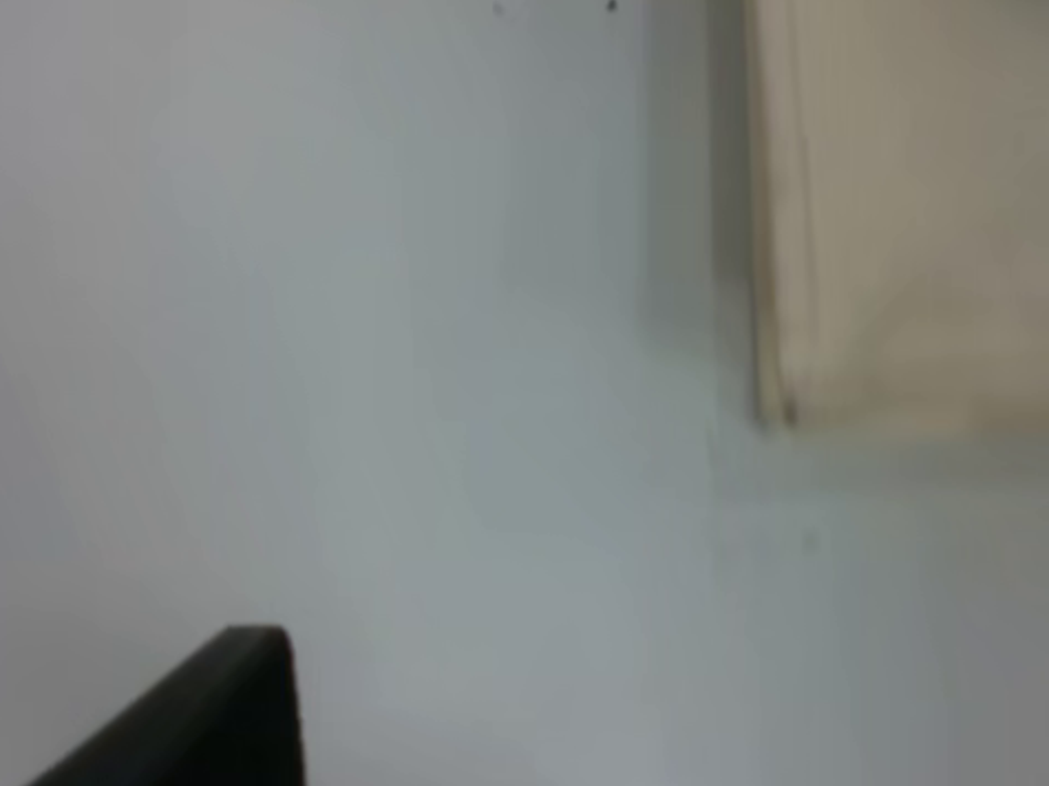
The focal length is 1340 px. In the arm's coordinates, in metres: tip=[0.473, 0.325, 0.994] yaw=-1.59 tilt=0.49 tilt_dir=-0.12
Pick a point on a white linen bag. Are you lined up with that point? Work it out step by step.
White linen bag: at (1032, 184)
Where the gripper would land: (608, 575)
Error right in the picture ≈ 0.119 m
Error up in the picture ≈ 0.108 m
Picture right, in the arm's axes = (cos(yaw), sin(yaw)) = (cos(-1.59), sin(-1.59)) = (-0.019, -1.000)
Picture up, in the arm's axes = (-sin(yaw), cos(yaw)) = (1.000, -0.019)
Move = error right * picture right + error up * picture up = 0.119 * (-0.019, -1.000) + 0.108 * (1.000, -0.019) = (0.106, -0.121) m
New position = tip + move = (0.473, 0.325) + (0.106, -0.121) = (0.579, 0.204) m
Distance to move = sqrt(0.106^2 + (-0.121)^2) = 0.161 m
Lined up (within 0.02 m)? 0.161 >= 0.02, so no
